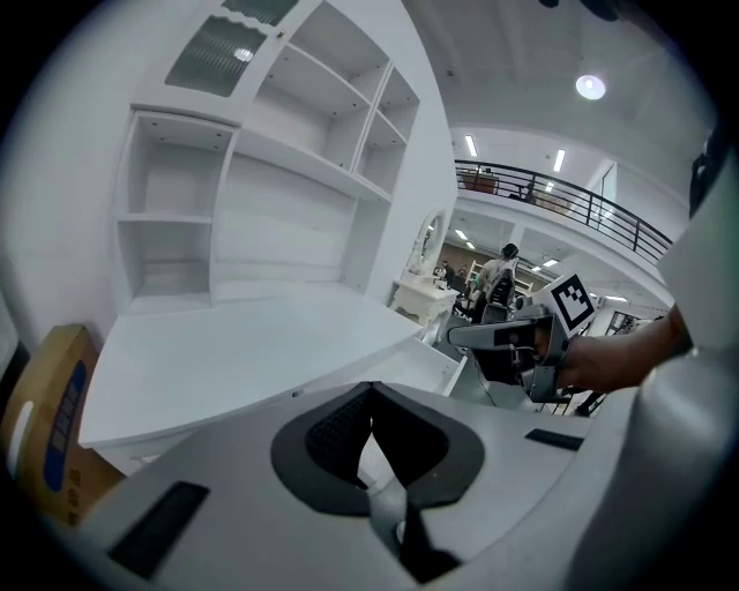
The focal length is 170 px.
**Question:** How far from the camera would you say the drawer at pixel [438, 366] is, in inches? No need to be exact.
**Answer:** The distance between the lens and the drawer at pixel [438, 366] is 27 in.

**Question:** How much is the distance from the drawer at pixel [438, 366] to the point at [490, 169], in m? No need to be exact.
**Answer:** The direct distance between the drawer at pixel [438, 366] and the point at [490, 169] works out to 5.02 m.

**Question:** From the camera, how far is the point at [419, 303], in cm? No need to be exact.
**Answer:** Relative to the camera, the point at [419, 303] sits at a depth of 153 cm.

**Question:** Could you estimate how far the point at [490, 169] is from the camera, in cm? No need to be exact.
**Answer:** The point at [490, 169] appears at a camera distance of 317 cm.

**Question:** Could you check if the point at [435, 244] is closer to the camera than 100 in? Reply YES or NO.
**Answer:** YES

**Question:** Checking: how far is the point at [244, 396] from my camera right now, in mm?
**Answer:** From where the picture was taken, the point at [244, 396] is about 238 mm away.

